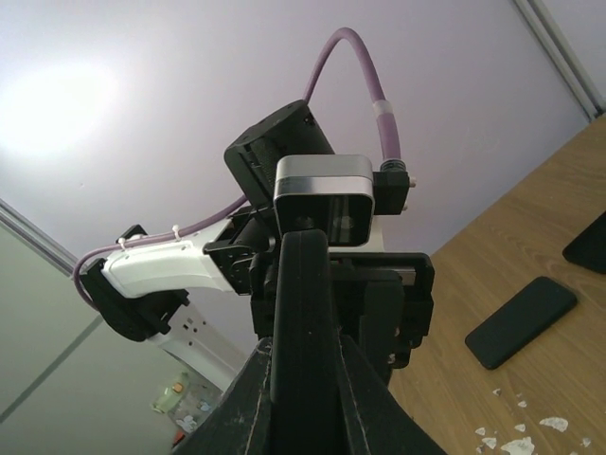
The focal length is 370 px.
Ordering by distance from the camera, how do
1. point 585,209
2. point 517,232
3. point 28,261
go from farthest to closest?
point 28,261 > point 517,232 > point 585,209

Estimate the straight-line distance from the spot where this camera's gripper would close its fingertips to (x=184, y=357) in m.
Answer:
0.466

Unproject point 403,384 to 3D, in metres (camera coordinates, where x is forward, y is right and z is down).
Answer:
(0.578, 0.156, 0.244)

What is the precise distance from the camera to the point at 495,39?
699mm

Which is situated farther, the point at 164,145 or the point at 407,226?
the point at 407,226

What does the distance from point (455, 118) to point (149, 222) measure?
67.8 centimetres

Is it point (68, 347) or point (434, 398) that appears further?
point (68, 347)

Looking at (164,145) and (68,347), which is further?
(68,347)

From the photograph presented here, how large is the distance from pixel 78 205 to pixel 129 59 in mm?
320

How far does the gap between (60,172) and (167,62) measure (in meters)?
0.319

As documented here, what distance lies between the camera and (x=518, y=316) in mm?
505

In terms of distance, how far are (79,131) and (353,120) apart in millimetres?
546

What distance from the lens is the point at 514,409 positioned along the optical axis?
427 mm

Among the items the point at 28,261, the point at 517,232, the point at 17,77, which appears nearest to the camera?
the point at 517,232

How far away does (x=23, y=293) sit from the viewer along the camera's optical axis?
880 millimetres

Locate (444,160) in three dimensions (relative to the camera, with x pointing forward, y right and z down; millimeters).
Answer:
(775, 294, -143)

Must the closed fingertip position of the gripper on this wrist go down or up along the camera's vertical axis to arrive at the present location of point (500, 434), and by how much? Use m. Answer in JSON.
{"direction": "down", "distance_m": 0.202}

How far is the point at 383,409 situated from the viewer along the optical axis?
0.061 meters

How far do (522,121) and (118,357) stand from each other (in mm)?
1097

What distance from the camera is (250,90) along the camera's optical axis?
71.6 cm

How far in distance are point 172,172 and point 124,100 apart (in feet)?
0.530

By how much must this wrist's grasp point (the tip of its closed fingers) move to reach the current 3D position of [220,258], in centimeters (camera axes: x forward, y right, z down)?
(23.1, -7.5, -0.7)

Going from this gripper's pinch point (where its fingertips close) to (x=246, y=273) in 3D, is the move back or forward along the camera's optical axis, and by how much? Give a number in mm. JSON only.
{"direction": "forward", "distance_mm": 220}

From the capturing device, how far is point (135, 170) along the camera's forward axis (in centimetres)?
75.9

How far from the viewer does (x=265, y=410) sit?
0.202 feet

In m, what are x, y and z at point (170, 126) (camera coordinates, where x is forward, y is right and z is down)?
(0.733, -0.265, -0.203)

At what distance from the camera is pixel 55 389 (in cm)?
97.0
